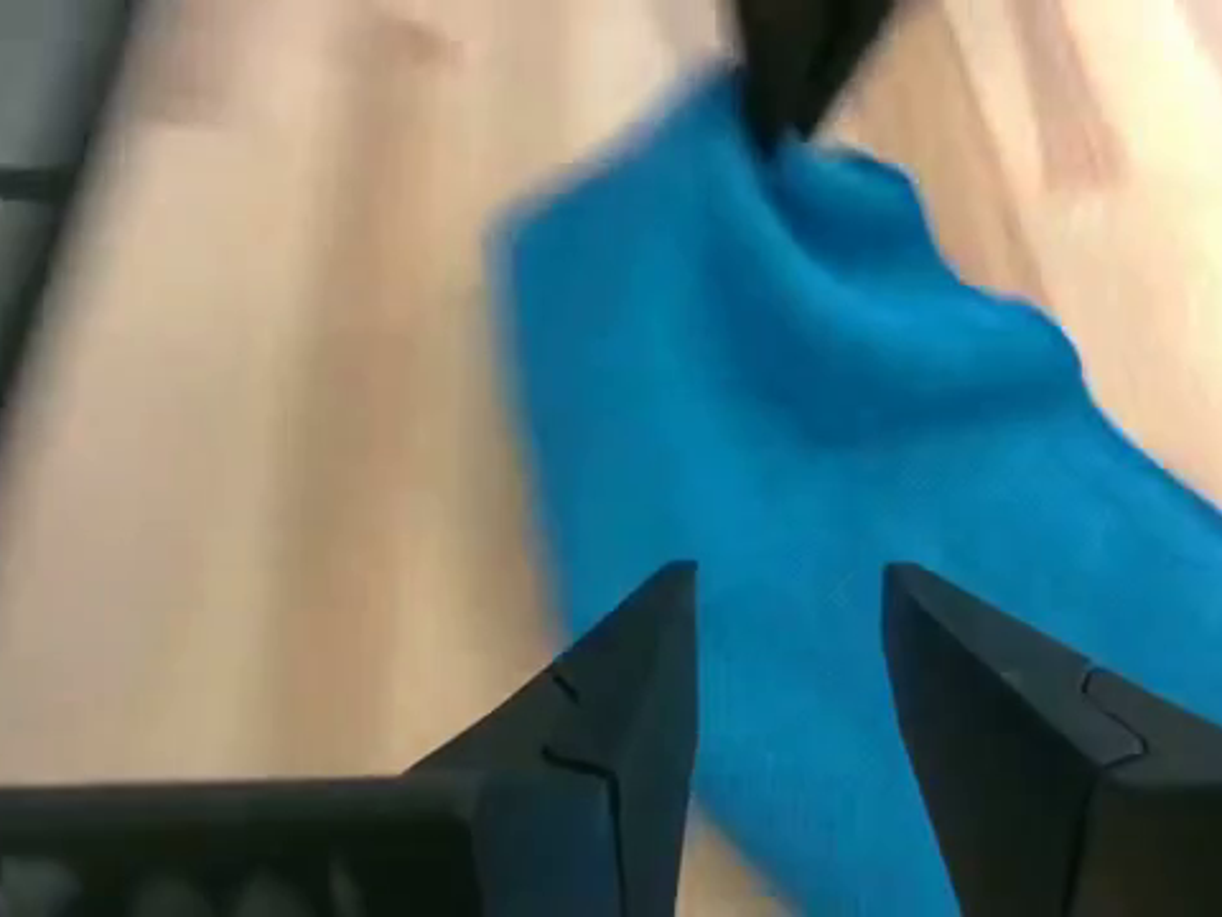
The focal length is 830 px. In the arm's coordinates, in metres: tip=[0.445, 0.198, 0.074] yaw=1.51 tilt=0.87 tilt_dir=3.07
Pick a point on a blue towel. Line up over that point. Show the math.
Blue towel: pixel (813, 416)
Spot straight below the gripper: (780, 715)
Gap right in the image ≈ 0.008 m
Gap up in the image ≈ 0.065 m
Image right, in the arm's axes = (cos(yaw), sin(yaw)) = (cos(1.51), sin(1.51)) = (0.061, 0.998)
Image up, in the arm's axes = (-sin(yaw), cos(yaw)) = (-0.998, 0.061)
Move = gap right × image right + gap up × image up = 0.008 × (0.061, 0.998) + 0.065 × (-0.998, 0.061) = (-0.064, 0.012) m
Target = tip + move = (0.445, 0.198) + (-0.064, 0.012) = (0.381, 0.210) m
Length of the move = √((-0.064)² + 0.012²) = 0.065 m
Lined up before the move (within 0.02 m)? 0.065 ≥ 0.02, so no
